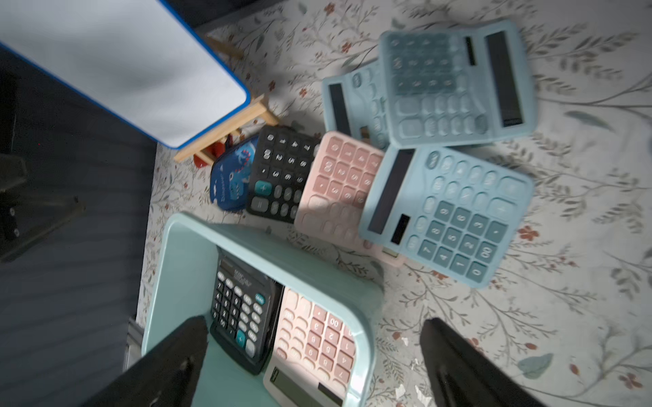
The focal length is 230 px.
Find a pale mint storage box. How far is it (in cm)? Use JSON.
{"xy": [180, 300], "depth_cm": 33.6}
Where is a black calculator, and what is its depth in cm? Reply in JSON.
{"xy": [284, 157], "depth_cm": 31.4}
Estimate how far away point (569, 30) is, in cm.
23.4
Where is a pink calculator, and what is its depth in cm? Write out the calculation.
Position in the image: (347, 160)
Opposite edges: (345, 247), (380, 150)
Size in pixels = sqrt((380 - 345)^2 + (247 - 150)^2) = 103 px
Real size: about 11.8 cm
Depth = focal length * real size / size in pixels = 230 * 11.8 / 103 = 26.3 cm
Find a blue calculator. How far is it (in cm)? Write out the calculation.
Position in the image: (447, 205)
Opposite edges: (375, 178), (511, 236)
Size in pixels = sqrt((511 - 375)^2 + (236 - 178)^2) = 148 px
Real size: about 15.0 cm
Depth = focal length * real size / size in pixels = 230 * 15.0 / 148 = 23.3 cm
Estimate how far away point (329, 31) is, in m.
0.36
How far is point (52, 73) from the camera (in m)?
0.30
